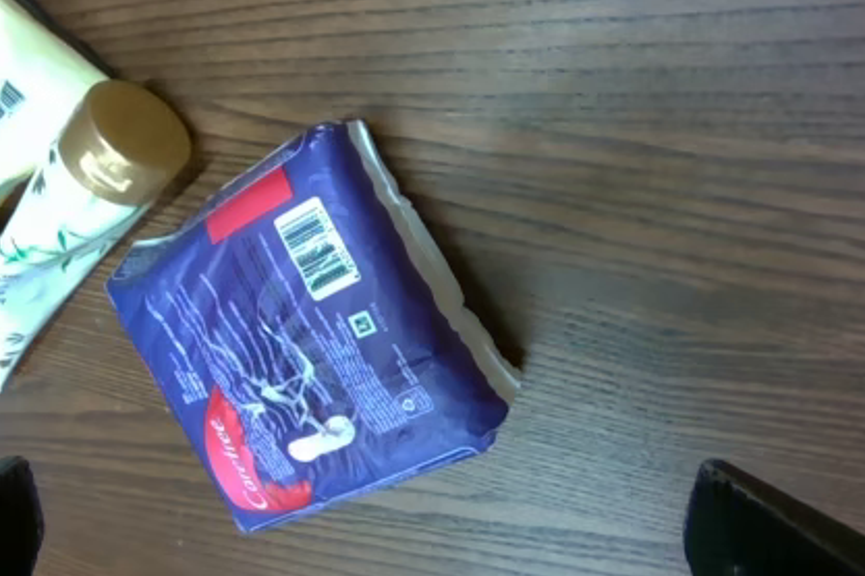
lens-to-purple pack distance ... 24 centimetres
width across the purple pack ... 13 centimetres
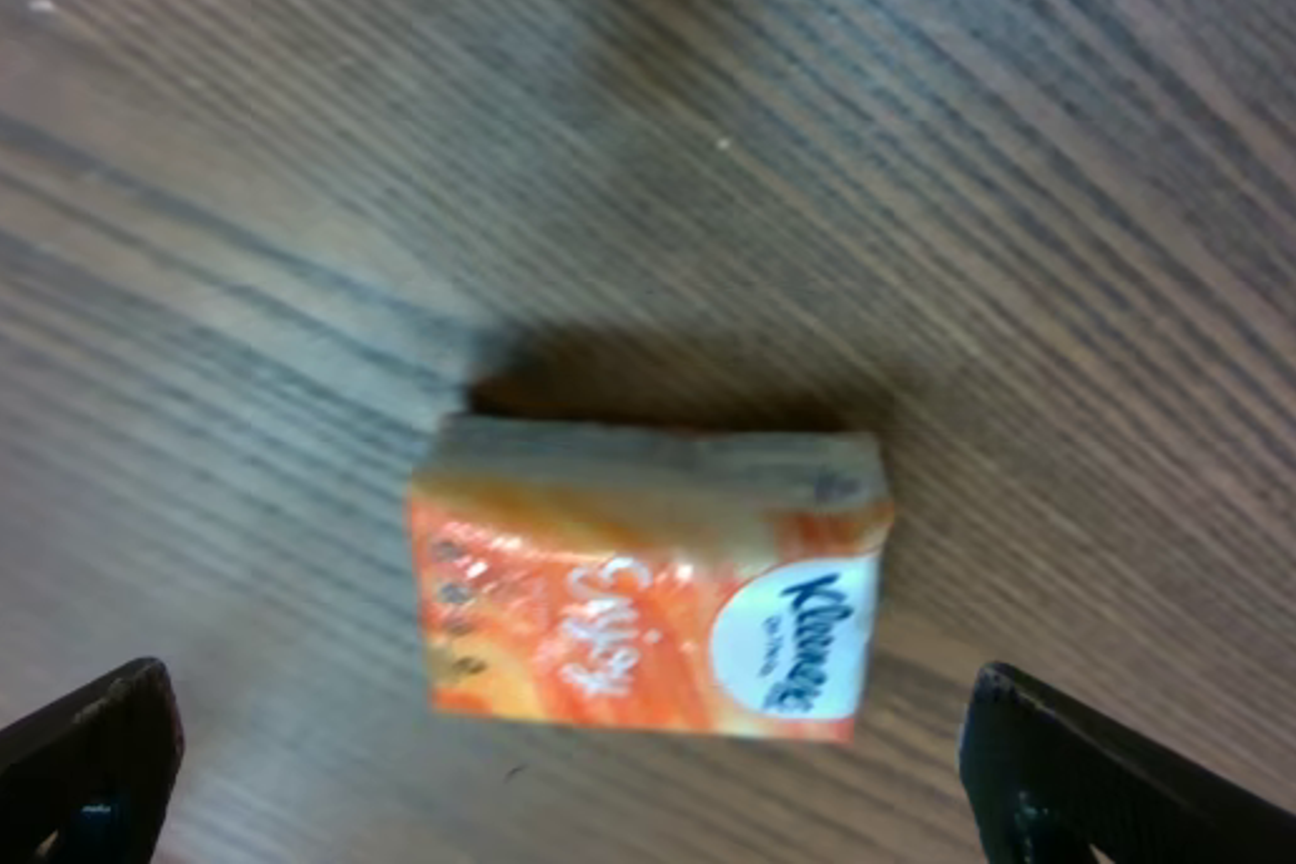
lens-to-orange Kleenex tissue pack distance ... 12 centimetres
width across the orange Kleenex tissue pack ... 7 centimetres
